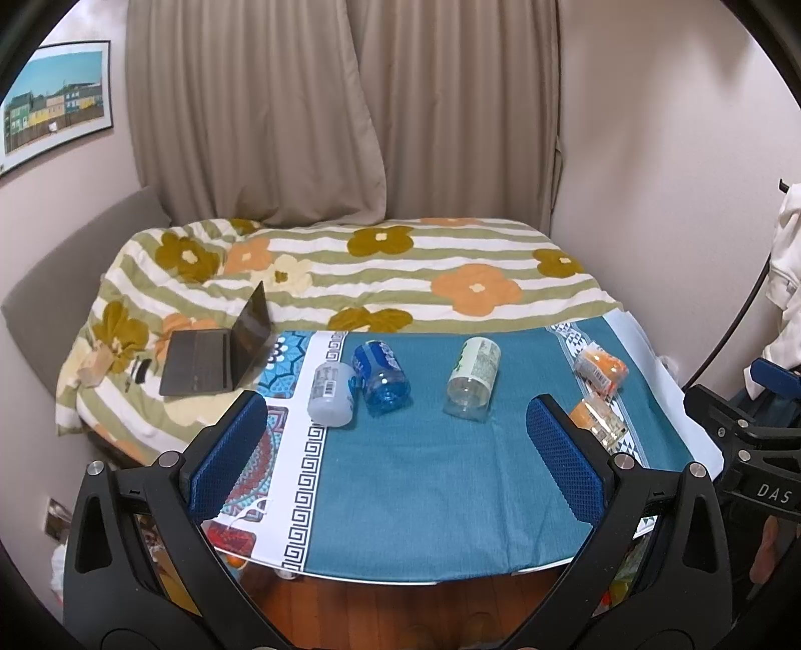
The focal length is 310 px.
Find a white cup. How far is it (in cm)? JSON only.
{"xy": [331, 394], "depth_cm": 37.2}
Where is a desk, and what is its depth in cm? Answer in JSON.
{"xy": [450, 500], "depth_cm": 30.7}
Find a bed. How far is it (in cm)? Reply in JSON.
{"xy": [350, 269], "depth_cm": 108.6}
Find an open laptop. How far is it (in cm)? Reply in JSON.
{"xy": [220, 350], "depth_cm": 78.8}
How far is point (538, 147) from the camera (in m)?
1.315
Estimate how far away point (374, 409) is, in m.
0.417
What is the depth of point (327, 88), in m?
1.061
